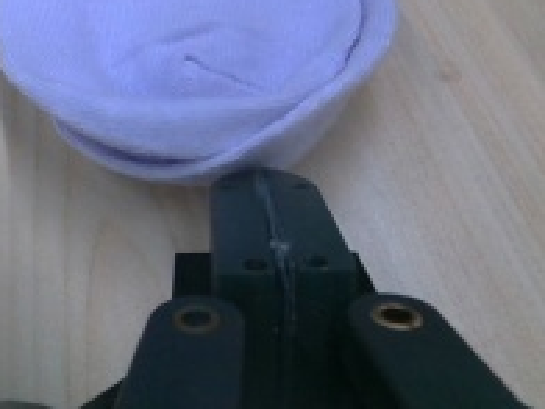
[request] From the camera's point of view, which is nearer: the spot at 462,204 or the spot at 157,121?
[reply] the spot at 157,121
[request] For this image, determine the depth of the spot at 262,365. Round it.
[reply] 7 cm
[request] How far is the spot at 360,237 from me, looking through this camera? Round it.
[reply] 12 cm
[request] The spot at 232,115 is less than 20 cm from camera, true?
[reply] yes
